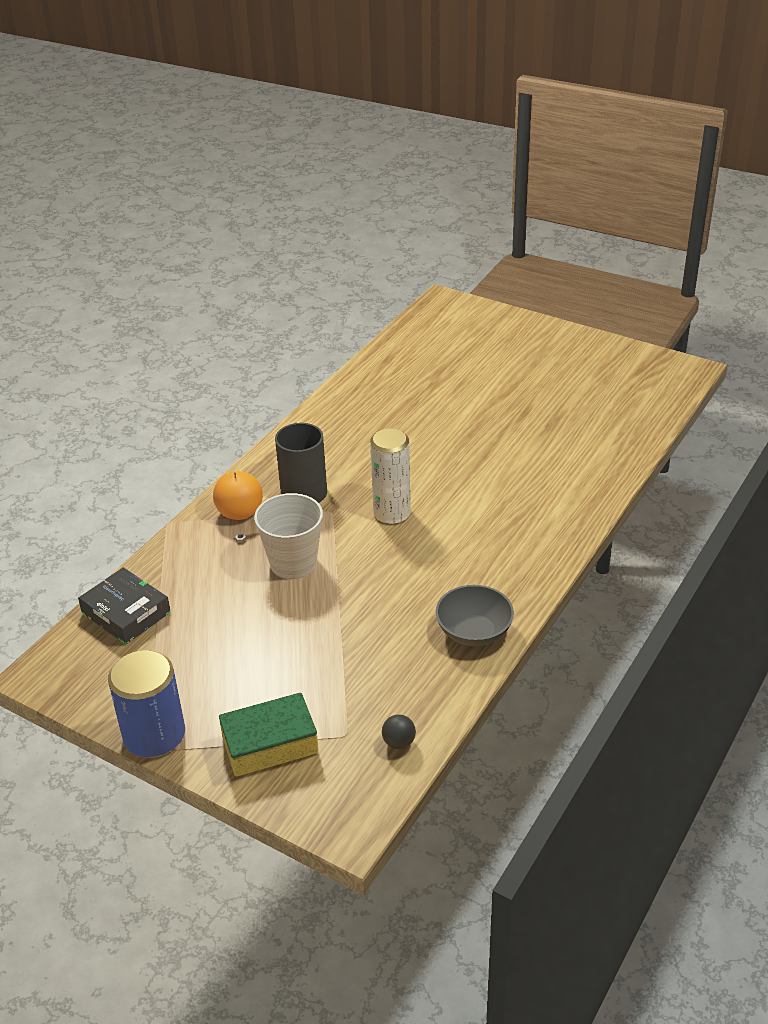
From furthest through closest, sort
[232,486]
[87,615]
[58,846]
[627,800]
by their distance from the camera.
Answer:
[58,846] → [232,486] → [87,615] → [627,800]

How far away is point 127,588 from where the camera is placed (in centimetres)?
164.1

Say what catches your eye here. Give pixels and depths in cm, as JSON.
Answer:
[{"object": "mug", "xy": [301, 460], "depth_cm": 175.1}, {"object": "bowl", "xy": [474, 614], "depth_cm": 162.3}]

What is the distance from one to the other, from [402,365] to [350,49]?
279.8 cm

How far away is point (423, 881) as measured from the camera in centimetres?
207.1

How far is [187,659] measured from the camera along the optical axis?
62.26 inches

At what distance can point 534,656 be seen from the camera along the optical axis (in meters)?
2.450

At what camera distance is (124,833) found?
216.1 centimetres

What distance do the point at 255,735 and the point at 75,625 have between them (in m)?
0.342

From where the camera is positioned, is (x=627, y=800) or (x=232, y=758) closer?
(x=232, y=758)

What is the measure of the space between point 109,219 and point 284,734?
2.849 meters

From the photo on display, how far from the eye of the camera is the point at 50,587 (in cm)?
264.1

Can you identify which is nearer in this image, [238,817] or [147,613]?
[238,817]

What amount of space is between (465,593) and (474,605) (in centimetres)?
2.0

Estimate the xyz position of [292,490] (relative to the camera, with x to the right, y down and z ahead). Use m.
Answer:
(-0.130, -0.031, 1.789)

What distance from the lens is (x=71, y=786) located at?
224.1 centimetres

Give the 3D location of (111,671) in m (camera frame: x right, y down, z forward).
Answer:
(-0.308, 0.180, 1.420)

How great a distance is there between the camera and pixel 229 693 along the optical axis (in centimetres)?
153.6
